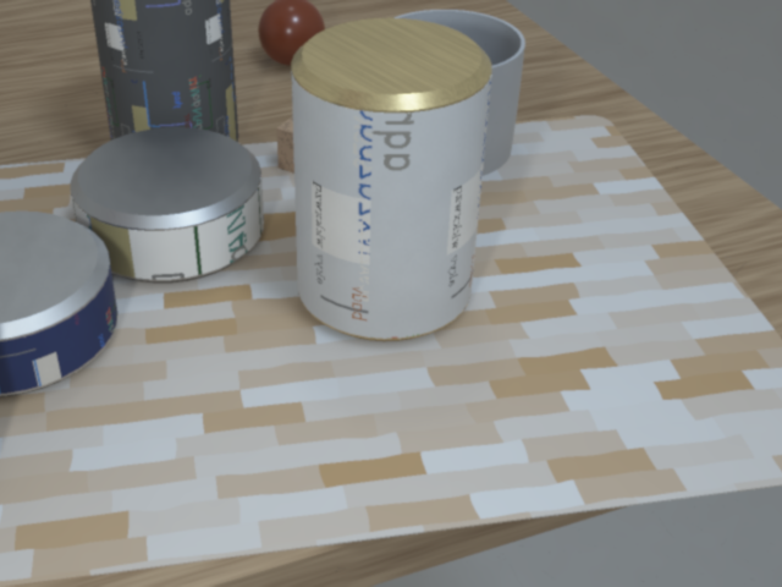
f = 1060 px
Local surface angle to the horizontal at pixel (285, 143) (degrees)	90
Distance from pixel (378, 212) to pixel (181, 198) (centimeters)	10.4
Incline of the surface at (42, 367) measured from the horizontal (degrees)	90
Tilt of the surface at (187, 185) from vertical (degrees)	90
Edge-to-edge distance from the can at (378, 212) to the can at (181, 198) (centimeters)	2.7
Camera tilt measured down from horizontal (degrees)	37
